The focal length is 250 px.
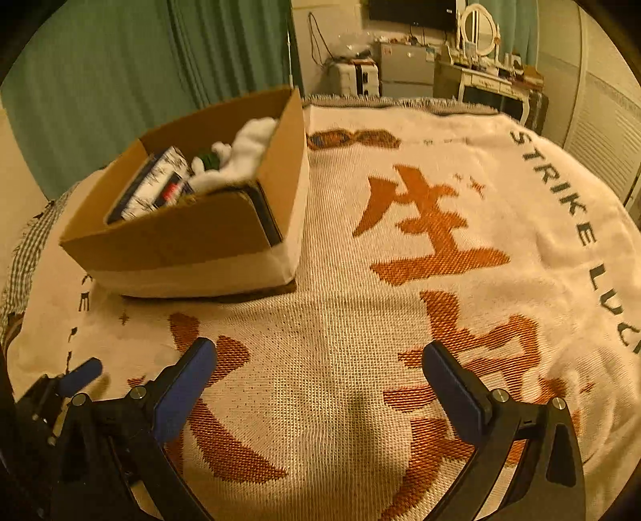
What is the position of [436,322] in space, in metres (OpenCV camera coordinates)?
(0.085, 0.039, 0.165)

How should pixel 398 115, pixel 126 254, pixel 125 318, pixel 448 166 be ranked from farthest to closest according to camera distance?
pixel 398 115
pixel 448 166
pixel 125 318
pixel 126 254

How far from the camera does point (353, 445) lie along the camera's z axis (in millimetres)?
121

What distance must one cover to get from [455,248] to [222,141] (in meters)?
0.281

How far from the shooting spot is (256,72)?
1.467 metres

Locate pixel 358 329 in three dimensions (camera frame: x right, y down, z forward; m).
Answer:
(0.027, 0.042, 0.168)

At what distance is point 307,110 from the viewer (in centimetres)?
37.7

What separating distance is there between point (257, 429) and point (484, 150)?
43.6 cm

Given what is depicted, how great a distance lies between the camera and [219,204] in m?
0.113

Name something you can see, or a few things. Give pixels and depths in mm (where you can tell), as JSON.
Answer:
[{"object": "white dressing table", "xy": [493, 80]}, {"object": "cream woven blanket", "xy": [340, 320], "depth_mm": 172}, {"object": "oval mirror", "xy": [478, 29]}]

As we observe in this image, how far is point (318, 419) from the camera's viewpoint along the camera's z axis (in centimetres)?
13.6

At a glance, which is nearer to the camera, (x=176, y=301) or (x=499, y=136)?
(x=176, y=301)

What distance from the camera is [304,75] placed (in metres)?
1.498

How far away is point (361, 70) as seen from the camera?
116.8cm

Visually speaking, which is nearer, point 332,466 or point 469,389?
point 469,389

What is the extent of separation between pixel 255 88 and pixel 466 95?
1.720 metres

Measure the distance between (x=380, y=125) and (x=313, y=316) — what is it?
0.329 metres

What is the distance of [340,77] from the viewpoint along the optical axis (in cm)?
121.3
